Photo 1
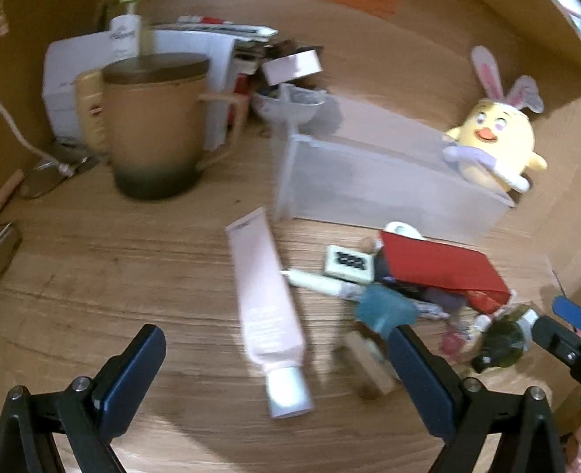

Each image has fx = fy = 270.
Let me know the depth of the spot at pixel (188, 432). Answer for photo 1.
Approximately 100 mm.

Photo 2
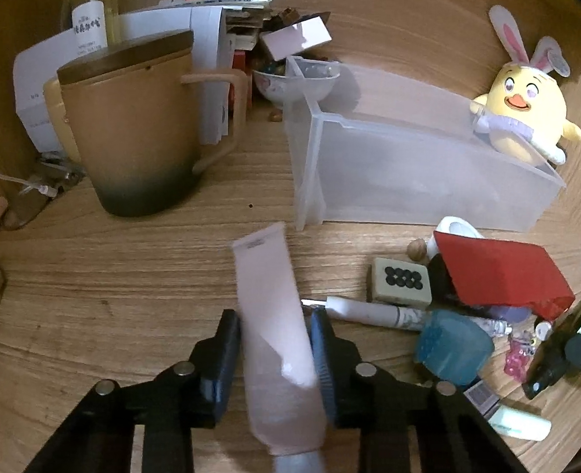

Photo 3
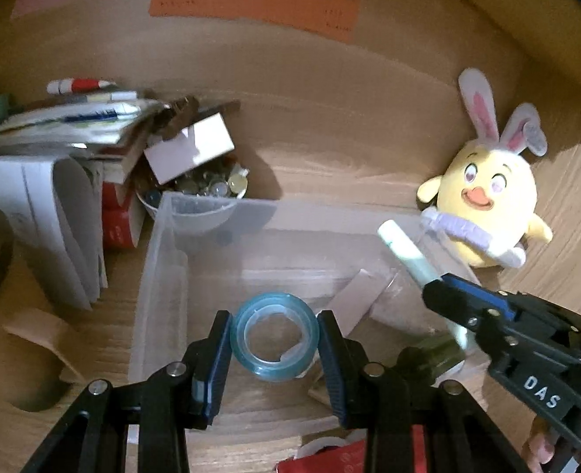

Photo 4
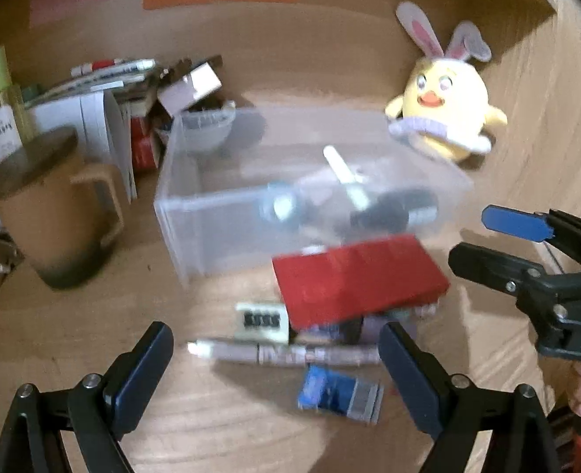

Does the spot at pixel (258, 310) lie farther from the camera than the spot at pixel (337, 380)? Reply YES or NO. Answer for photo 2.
YES.

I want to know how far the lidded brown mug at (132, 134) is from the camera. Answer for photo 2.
122 mm, roughly.

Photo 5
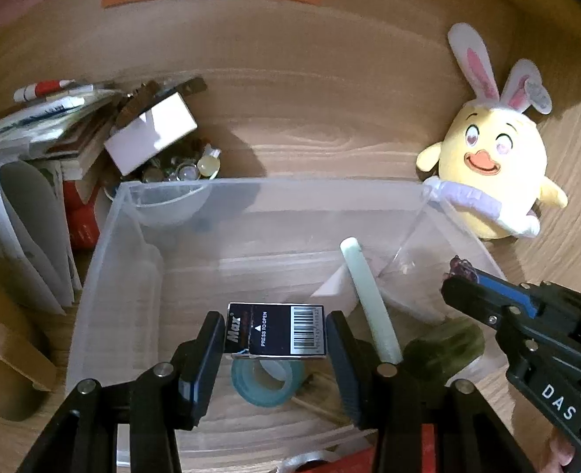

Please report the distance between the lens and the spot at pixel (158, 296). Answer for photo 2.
Looks like 132 mm.

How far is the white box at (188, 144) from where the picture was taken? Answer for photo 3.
The camera is 203 mm from the white box at (188, 144).

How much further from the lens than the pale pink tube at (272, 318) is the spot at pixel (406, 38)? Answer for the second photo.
Roughly 178 mm.

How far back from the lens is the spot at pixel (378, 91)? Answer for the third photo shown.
278 mm.

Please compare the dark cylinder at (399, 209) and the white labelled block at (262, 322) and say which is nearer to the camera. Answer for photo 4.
Going with the white labelled block.

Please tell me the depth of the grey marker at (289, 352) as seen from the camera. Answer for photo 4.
Approximately 152 mm.

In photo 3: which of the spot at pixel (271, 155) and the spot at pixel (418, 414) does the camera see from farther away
The spot at pixel (271, 155) is more distant.

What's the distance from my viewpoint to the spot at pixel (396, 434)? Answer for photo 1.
About 117 mm.

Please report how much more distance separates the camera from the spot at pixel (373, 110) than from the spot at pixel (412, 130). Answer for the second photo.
142 mm farther.

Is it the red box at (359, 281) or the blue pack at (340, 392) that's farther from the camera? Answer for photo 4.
The red box sits farther back.

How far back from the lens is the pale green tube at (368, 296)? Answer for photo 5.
Around 190 mm.

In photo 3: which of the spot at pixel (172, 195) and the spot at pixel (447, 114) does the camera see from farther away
That would be the spot at pixel (447, 114).

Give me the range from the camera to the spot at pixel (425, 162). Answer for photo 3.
The camera is 364 mm from the spot at pixel (425, 162).

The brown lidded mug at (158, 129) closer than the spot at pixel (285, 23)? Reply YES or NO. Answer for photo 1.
YES.

